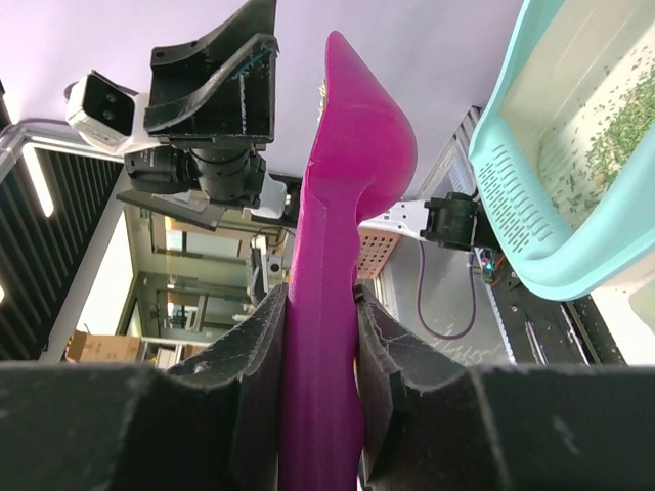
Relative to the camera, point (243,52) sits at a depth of 26.8 cm.
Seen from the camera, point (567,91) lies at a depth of 56.4 cm.
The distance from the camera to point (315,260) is 13.0 cm.
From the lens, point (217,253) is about 532.4 cm away.
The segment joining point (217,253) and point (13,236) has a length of 243.8 cm.
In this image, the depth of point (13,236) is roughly 310.7 cm.
